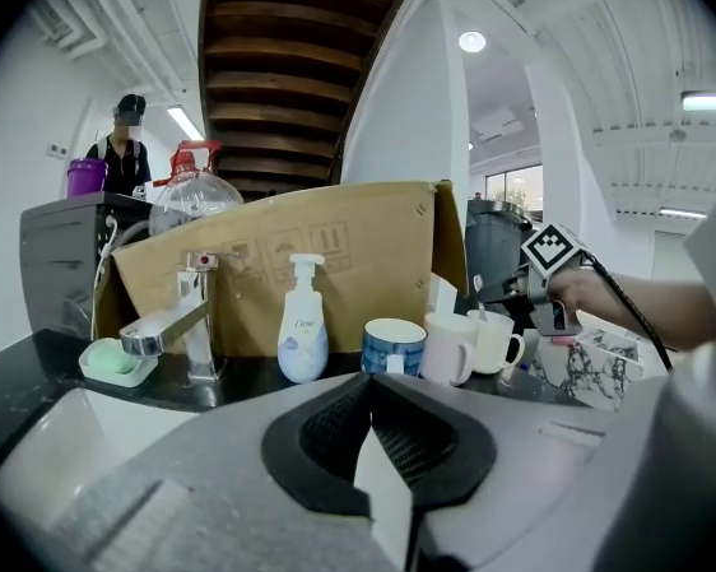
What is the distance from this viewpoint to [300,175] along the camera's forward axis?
1.794 meters

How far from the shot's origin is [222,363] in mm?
240

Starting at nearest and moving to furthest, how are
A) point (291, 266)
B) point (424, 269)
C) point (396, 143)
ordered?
point (291, 266), point (424, 269), point (396, 143)

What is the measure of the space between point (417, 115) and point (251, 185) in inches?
71.47

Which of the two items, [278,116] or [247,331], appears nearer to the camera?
[247,331]

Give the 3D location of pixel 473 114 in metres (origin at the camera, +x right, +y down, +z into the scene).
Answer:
(1.646, -2.506, 1.926)

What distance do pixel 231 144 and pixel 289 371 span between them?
2051mm

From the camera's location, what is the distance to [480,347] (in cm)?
26.8

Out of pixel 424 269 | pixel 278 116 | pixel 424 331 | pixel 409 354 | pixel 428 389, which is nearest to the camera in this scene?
pixel 428 389

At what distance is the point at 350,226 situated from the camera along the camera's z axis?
254mm

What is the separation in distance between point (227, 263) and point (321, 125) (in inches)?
69.70

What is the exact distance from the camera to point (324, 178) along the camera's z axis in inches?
75.08

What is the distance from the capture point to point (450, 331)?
229 millimetres

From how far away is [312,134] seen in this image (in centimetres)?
147.4

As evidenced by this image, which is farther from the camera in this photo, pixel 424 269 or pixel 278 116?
pixel 278 116

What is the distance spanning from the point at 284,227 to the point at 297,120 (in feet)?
5.700

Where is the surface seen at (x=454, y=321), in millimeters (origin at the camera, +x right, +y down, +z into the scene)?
(141, 54, 262)

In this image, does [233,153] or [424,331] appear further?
[233,153]

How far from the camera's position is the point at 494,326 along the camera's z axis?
256 mm

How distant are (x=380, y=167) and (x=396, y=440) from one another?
4.424 ft

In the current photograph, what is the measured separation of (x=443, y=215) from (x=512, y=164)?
13.085ft

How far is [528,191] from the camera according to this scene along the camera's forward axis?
254.7cm

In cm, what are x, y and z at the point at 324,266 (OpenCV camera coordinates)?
(-4.7, -2.7, 26.7)
